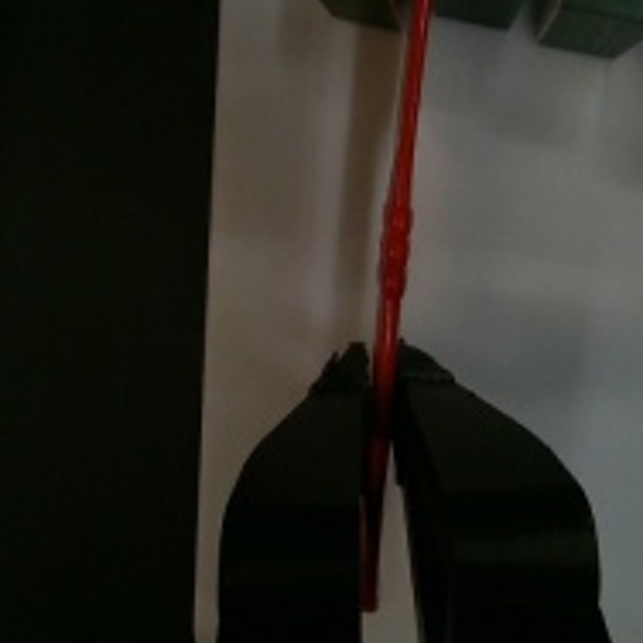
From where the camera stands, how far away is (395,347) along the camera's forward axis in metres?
0.113

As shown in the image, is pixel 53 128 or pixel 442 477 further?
pixel 53 128

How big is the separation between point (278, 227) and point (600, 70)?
93 millimetres

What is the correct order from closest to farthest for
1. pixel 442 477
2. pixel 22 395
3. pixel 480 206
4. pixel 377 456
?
pixel 442 477, pixel 377 456, pixel 480 206, pixel 22 395

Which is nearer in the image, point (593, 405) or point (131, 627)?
point (593, 405)

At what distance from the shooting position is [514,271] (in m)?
0.147

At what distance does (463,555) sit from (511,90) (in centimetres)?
10.2

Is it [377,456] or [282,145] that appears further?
[282,145]

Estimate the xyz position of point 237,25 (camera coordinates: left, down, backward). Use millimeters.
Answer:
(24, -64, -154)

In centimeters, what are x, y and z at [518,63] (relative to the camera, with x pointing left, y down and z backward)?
(-5.2, -5.1, -13.7)

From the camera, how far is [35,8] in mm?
168

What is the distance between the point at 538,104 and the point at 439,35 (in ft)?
0.098

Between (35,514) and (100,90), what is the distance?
0.387 ft

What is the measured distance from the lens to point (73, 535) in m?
0.198

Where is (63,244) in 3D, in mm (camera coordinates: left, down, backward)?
(86, -19, -180)

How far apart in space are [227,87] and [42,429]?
11.4 centimetres

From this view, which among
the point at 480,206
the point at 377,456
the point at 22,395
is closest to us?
the point at 377,456

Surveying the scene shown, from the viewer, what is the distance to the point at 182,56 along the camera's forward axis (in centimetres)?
15.9

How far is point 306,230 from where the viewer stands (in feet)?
0.518

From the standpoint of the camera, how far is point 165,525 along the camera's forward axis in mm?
188

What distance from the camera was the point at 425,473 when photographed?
0.282ft

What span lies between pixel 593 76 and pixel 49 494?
0.669ft

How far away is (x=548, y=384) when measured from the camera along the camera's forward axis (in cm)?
15.0
